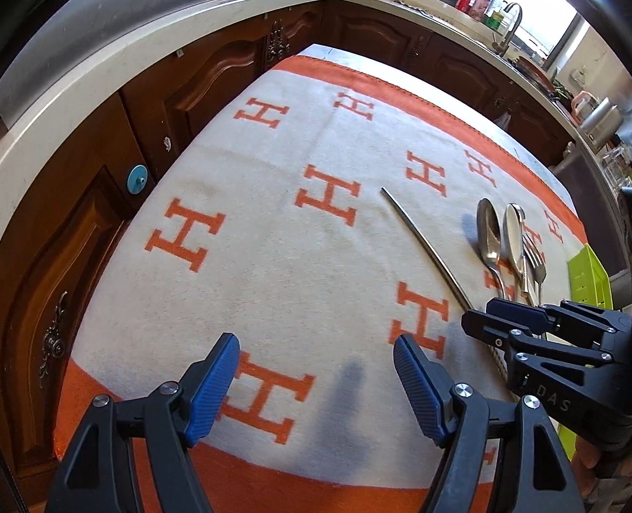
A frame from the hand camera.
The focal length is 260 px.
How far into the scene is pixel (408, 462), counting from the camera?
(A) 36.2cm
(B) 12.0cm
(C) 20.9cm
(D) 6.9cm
B

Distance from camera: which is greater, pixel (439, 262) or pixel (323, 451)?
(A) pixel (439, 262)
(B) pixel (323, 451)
A

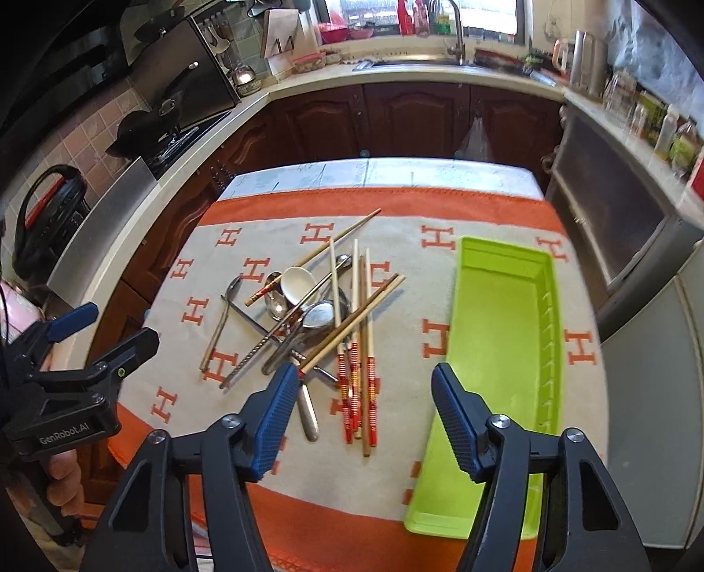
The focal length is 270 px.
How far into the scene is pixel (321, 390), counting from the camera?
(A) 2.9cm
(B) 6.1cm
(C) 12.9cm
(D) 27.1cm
D

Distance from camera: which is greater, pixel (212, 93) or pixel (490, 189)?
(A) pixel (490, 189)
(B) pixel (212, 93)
B

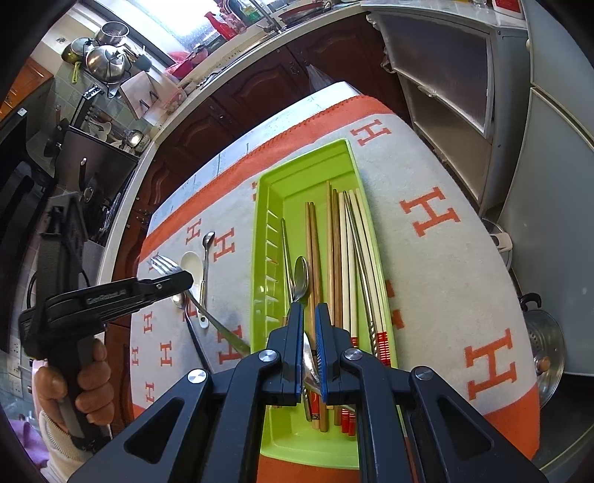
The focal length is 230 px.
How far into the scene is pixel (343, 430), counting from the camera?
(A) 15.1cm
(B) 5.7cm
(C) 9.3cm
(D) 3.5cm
A

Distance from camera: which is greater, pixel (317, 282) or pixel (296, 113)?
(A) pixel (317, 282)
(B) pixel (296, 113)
B

